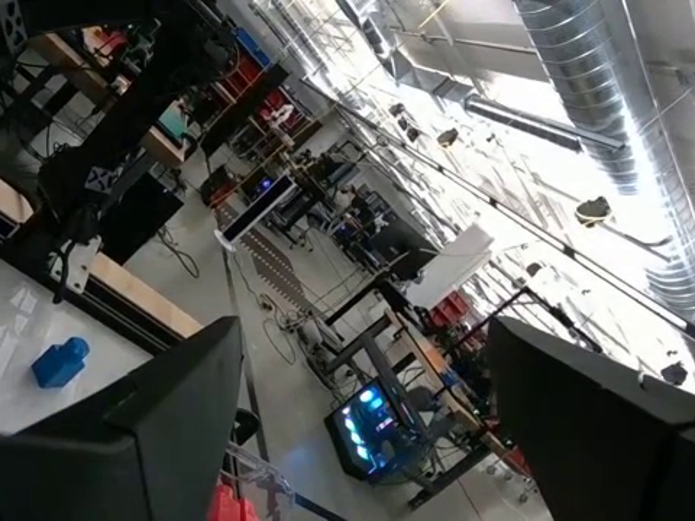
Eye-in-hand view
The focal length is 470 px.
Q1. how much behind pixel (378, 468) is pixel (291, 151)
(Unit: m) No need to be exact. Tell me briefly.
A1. About 2.1m further away.

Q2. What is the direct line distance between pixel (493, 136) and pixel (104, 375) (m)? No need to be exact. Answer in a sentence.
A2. I get 5.1m.

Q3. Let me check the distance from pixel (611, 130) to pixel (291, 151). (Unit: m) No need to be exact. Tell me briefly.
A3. Best guess: 3.2m.

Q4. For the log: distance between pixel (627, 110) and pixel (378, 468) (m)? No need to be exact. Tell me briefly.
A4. Just about 2.8m.

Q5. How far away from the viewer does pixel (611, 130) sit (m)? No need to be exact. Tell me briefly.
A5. Looks like 3.3m.

